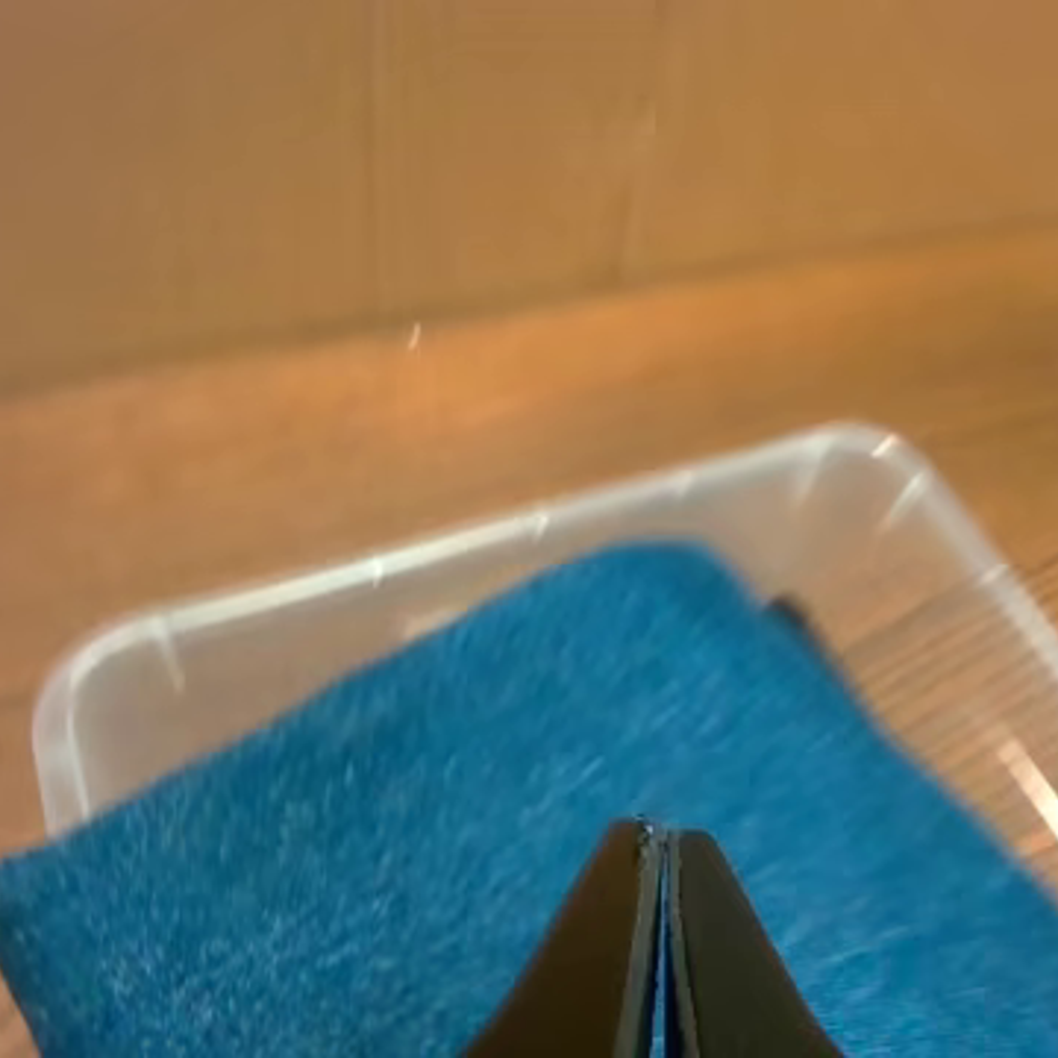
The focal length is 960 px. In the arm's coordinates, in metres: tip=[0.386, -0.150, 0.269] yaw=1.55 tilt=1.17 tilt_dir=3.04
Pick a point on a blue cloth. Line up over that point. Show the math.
Blue cloth: pixel (298, 906)
Going straight down, the gripper lands: below the image
Offset right in the image ≈ -0.056 m
Offset up in the image ≈ 0.038 m
Image right, in the arm's axes = (cos(yaw), sin(yaw)) = (cos(1.55), sin(1.55)) = (0.021, 1.000)
Image up, in the arm's axes = (-sin(yaw), cos(yaw)) = (-1.000, 0.021)
Move = offset right · image right + offset up · image up = -0.056 · (0.021, 1.000) + 0.038 · (-1.000, 0.021) = (-0.039, -0.055) m
Target = tip + move = (0.386, -0.150) + (-0.039, -0.055) = (0.347, -0.205) m
Length of the move = √((-0.039)² + (-0.055)²) = 0.067 m
Lined up before the move (within 0.02 m)? 0.067 ≥ 0.02, so no
